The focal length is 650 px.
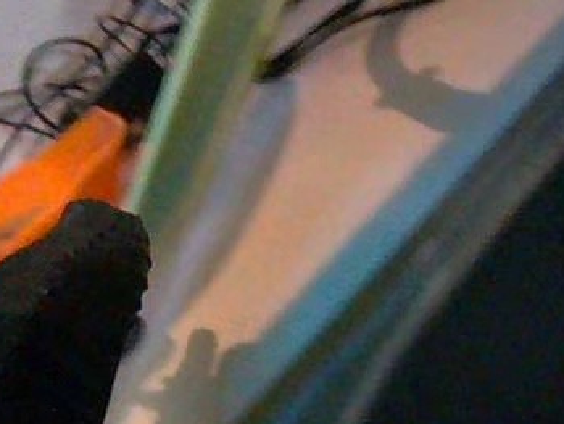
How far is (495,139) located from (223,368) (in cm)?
16.6

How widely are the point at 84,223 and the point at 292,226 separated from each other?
0.26 m

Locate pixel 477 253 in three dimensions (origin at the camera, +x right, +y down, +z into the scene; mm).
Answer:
(81, 17, 264)

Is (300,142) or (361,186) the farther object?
(300,142)

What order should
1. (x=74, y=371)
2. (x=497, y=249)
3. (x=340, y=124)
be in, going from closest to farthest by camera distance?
1. (x=74, y=371)
2. (x=497, y=249)
3. (x=340, y=124)

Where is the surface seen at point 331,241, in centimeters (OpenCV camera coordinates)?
(2.5, 1.4, 31.8)

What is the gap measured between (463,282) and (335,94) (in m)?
0.22

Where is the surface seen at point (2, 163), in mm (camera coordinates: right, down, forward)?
(-335, -59, 787)

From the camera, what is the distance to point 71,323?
0.08 m

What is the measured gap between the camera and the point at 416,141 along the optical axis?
1.115ft

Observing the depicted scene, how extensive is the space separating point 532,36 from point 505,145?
0.09 meters

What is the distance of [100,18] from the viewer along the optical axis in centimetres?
80.1

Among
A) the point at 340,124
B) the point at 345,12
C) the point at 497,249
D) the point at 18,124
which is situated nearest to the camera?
the point at 497,249

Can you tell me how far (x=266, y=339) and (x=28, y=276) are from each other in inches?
8.71

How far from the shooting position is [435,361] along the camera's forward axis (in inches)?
10.00

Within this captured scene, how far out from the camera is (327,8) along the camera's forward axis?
598 millimetres

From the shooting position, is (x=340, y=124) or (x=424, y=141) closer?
(x=424, y=141)

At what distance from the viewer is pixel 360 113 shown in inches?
15.90

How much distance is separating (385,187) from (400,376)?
0.355 feet

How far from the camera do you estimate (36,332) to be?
0.07m

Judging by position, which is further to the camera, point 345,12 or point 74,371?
point 345,12

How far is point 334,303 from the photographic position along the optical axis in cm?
28.2

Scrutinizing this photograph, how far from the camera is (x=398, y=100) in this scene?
387 mm
